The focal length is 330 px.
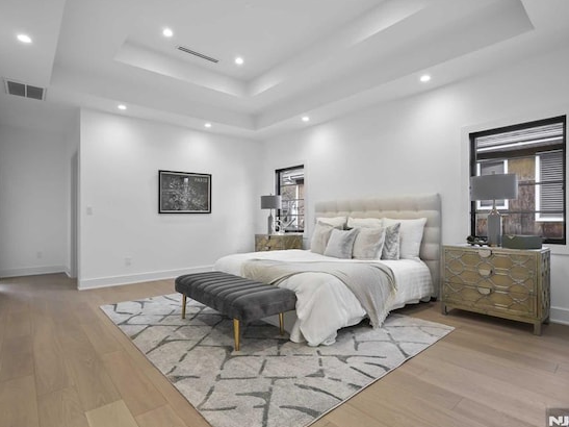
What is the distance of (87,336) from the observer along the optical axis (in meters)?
2.85

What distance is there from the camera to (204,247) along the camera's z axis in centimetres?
601

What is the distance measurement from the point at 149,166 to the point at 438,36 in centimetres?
443

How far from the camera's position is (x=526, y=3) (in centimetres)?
259

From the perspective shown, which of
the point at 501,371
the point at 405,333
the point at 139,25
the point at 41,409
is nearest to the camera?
the point at 41,409

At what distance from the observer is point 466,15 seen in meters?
3.12

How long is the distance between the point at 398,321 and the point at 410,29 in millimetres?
2895

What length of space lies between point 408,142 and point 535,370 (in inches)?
118

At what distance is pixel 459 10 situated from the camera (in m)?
3.03

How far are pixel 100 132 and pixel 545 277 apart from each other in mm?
5771

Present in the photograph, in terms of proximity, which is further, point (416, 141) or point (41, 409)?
point (416, 141)

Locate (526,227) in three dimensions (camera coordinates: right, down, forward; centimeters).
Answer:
(261, 15, 357)

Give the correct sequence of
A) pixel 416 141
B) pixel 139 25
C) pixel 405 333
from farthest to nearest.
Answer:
1. pixel 416 141
2. pixel 139 25
3. pixel 405 333

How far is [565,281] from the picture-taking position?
10.5 ft

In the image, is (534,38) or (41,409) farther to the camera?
(534,38)

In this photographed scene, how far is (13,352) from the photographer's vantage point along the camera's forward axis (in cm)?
252

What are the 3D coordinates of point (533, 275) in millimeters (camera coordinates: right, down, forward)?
(2181, 544, 2908)

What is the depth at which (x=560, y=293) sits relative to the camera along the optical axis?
127 inches

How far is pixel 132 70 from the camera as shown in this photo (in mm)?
4158

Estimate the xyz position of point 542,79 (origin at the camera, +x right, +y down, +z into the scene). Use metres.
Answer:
(2.60, -1.35, 3.35)

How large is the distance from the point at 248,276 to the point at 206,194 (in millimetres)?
3063

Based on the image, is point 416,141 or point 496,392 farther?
point 416,141

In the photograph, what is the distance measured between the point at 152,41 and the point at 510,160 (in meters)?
4.38
